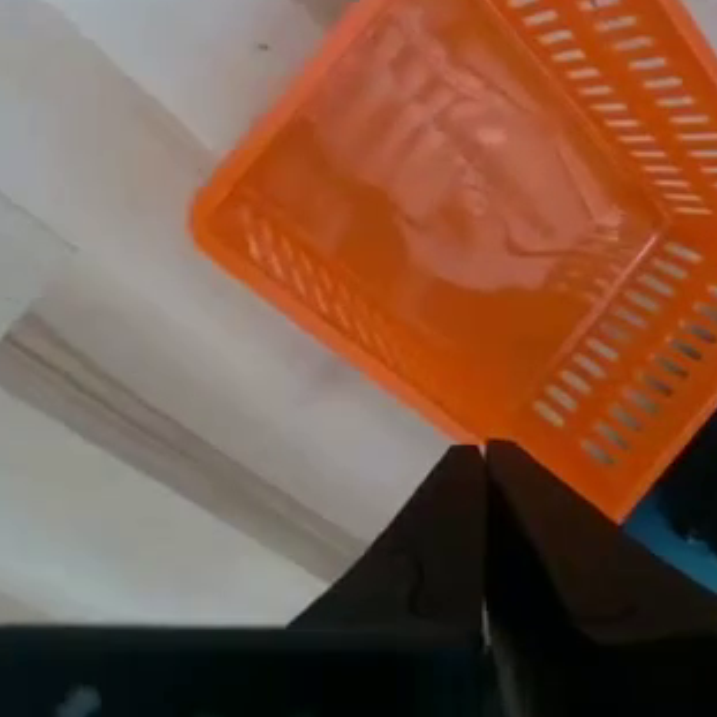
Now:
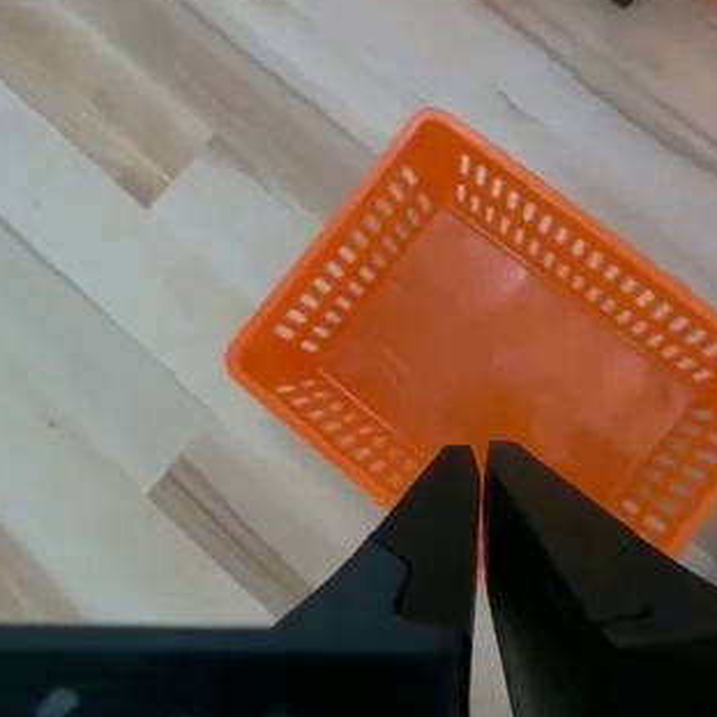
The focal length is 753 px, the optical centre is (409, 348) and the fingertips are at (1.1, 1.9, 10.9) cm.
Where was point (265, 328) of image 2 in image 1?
[238, 181]
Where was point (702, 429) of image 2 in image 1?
[691, 275]
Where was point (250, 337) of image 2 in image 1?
[219, 194]
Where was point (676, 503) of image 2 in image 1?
[666, 357]
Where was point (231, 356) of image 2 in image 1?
[196, 219]
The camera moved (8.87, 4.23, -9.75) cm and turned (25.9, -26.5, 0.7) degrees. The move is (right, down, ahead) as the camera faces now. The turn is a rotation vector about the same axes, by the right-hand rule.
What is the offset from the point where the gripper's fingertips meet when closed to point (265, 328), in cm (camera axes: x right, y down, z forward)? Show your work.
Match in image 1: (238, 181)
Lens distortion: small
With the camera's turn undone = (238, 181) rotated by (-25.9, 26.5, -0.7) degrees = (599, 534)
Disparity in x = 599 - 265 = 334 px
Pixels from centre = 599 - 409 = 190 px
Depth = (focal length * move right - pixels from centre * move ahead) / disparity = (753 * 8.87 - 190 * (-9.75)) / 334 = (6679.11 - (-1852.5)) / 334 = 8531.61 / 334 = 25.5 cm
Right of the camera = (x - centre x) * depth / focal length = (265 - 409) * 25.5 / 753 = -4.9 cm
Down from the camera = (y - centre y) * depth / focal length = (328 - 348) * 25.5 / 753 = -0.7 cm
Offset = (right, down, depth) - fingertips = (-4.9, -0.7, 25.5) - (1.1, 1.9, 10.9) = (-6.0, -2.6, 14.6) cm
Is that point where the fingertips would close? no
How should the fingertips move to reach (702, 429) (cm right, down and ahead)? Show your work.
Match in image 1: (691, 275)
Lens distortion: small
With the camera's turn undone = (691, 275) rotated by (-25.9, 26.5, -0.7) degrees = (1272, 669)
Disparity in x = 1272 - 702 = 570 px
Pixels from centre = 1272 - 409 = 863 px
Depth = (focal length * move right - pixels from centre * move ahead) / disparity = (753 * 8.87 - 863 * (-9.75)) / 570 = (6679.11 - (-8414.25)) / 570 = 15093.36 / 570 = 26.5 cm
Right of the camera = (x - centre x) * depth / focal length = (702 - 409) * 26.5 / 753 = 10.3 cm
Down from the camera = (y - centre y) * depth / focal length = (429 - 348) * 26.5 / 753 = 2.9 cm
Offset = (right, down, depth) - fingertips = (10.3, 2.9, 26.5) - (1.1, 1.9, 10.9) = (9.2, 1.0, 15.6) cm
Is that point where the fingertips would close? no
